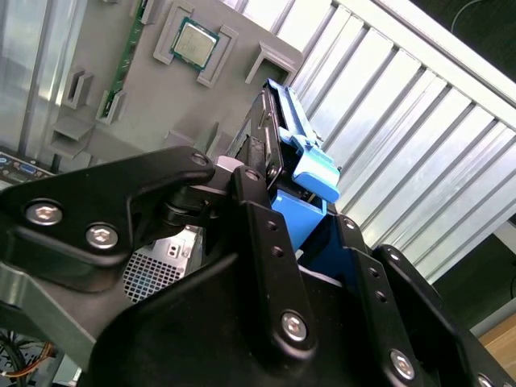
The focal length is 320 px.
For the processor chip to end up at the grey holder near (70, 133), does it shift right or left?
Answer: Left.
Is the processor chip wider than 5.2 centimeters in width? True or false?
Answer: False.
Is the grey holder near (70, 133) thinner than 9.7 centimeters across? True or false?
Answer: True.
